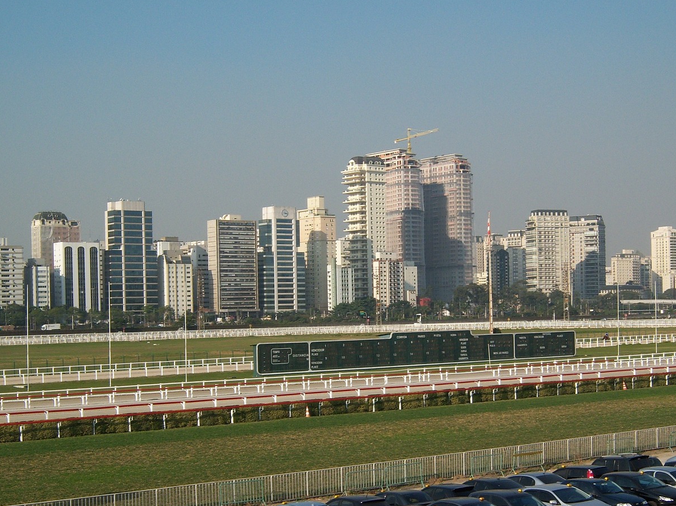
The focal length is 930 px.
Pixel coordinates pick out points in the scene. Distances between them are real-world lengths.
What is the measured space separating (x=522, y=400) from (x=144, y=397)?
2062 cm

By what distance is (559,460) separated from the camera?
100 feet

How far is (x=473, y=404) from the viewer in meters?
49.4

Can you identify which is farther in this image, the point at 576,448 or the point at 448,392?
the point at 448,392

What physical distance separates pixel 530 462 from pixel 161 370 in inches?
1678

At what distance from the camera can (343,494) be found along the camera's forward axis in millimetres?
25892

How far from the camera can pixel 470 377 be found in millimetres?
58179

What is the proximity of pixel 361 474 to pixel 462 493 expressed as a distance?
438 centimetres

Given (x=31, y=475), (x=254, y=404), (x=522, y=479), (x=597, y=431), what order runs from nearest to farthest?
(x=522, y=479), (x=31, y=475), (x=597, y=431), (x=254, y=404)

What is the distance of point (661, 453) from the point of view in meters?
32.5

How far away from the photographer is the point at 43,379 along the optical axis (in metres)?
62.7

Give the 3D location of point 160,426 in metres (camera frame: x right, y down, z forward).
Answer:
(-7.97, 7.81, 41.60)

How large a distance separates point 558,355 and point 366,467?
4084cm

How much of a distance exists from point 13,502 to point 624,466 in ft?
58.2

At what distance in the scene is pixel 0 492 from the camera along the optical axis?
92.9 feet

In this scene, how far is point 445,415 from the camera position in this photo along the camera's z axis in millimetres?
44817

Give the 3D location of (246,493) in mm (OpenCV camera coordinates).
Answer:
(-2500, 6598, 25231)

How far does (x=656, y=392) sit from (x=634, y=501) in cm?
3369

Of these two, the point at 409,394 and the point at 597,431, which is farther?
the point at 409,394

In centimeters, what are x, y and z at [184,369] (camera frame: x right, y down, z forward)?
(-1134, 867, 6876)

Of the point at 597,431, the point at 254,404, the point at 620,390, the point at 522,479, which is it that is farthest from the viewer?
the point at 620,390

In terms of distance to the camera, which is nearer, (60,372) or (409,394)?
(409,394)

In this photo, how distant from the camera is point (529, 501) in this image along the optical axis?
2088 cm
